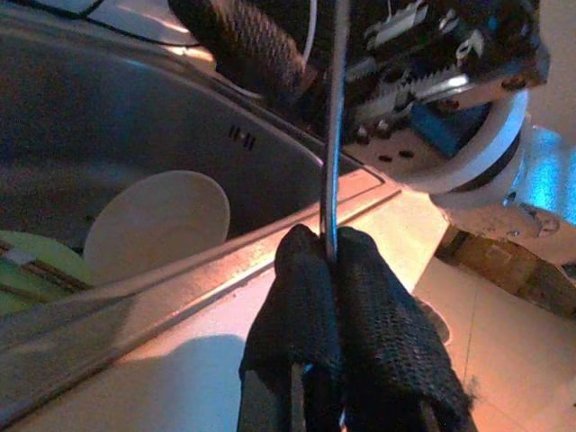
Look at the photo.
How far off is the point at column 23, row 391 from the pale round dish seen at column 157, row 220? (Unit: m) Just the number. 0.328
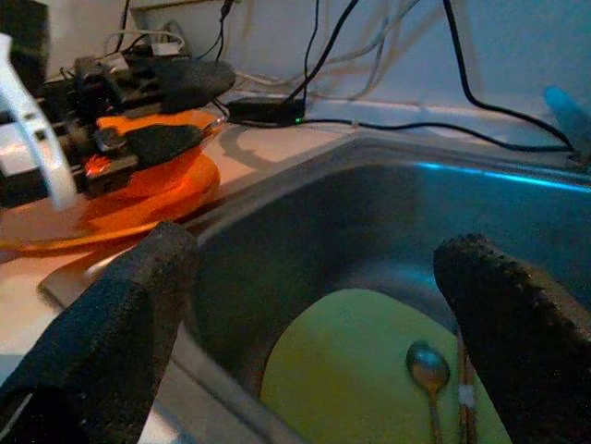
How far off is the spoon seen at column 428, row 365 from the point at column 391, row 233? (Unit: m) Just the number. 0.161
